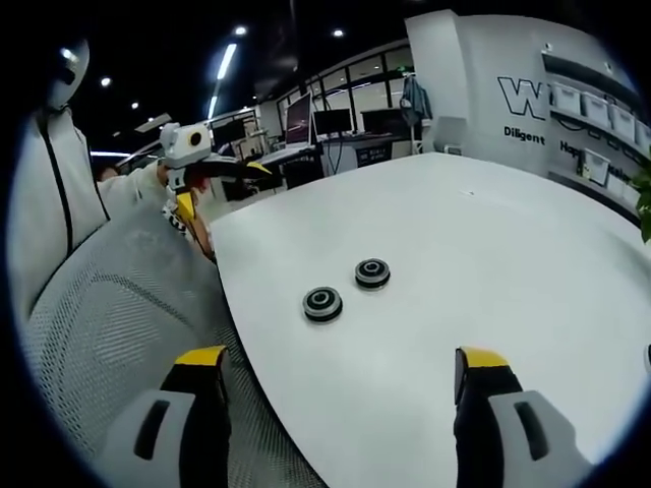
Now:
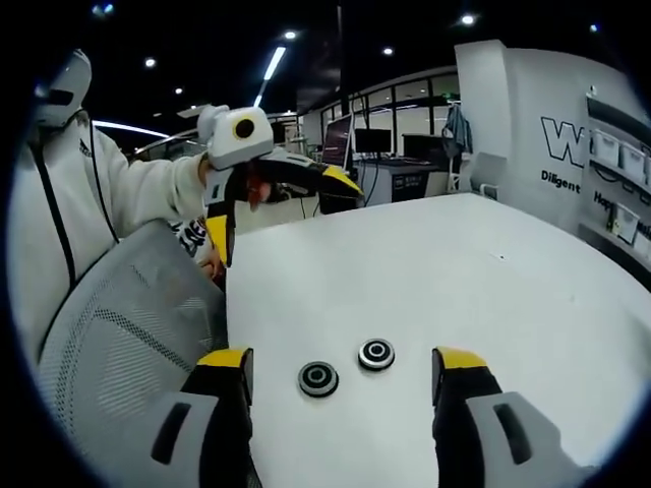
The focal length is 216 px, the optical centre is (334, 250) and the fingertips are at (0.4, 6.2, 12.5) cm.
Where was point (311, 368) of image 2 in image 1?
[314, 293]
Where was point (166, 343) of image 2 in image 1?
[163, 296]
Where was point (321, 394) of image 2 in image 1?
[326, 315]
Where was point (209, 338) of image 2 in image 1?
[204, 292]
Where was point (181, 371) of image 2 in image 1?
[179, 322]
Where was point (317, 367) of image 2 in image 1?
[319, 291]
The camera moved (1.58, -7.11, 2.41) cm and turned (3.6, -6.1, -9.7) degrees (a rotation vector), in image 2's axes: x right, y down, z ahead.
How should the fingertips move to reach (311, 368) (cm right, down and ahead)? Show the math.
Match in image 1: (314, 293)
Lens distortion: too large to triangulate
Depth ≈ 21.3 cm
Right of the camera ≈ -2.6 cm
Down from the camera ≈ 13.1 cm
Offset = (right, down, depth) − fingertips = (-2.6, 13.1, 21.3) − (0.4, 6.2, 12.5) = (-3.0, 6.9, 8.8) cm
Between the fingers? no
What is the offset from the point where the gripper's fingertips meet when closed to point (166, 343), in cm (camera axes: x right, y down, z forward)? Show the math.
Match in image 1: (163, 296)
Lens distortion: too large to triangulate
Depth ≈ 17.3 cm
Right of the camera ≈ -19.2 cm
Down from the camera ≈ 10.6 cm
Offset = (right, down, depth) − fingertips = (-19.2, 10.6, 17.3) − (0.4, 6.2, 12.5) = (-19.6, 4.4, 4.8) cm
Between the fingers? no
